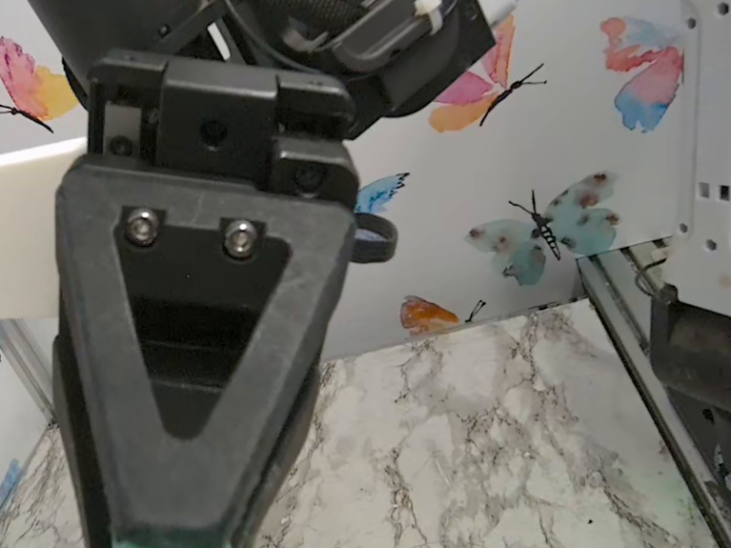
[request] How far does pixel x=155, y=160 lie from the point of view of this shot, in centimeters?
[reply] Estimated at 13.1cm.
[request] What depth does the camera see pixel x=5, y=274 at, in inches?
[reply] I'd say 5.3in.
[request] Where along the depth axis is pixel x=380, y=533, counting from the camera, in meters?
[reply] Its depth is about 0.575m.
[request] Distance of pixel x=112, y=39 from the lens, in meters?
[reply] Looks like 0.175m.
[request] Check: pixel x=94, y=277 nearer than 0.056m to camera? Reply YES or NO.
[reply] NO
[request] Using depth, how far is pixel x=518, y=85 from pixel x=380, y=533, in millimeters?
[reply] That's roughly 428mm.
